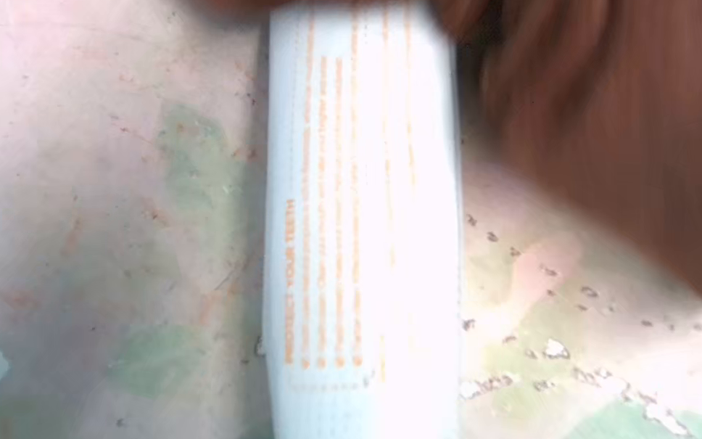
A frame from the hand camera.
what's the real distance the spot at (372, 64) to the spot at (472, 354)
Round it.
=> Around 2 inches.
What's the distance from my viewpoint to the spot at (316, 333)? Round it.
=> Around 3 inches.
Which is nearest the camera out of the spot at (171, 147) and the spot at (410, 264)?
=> The spot at (410, 264).
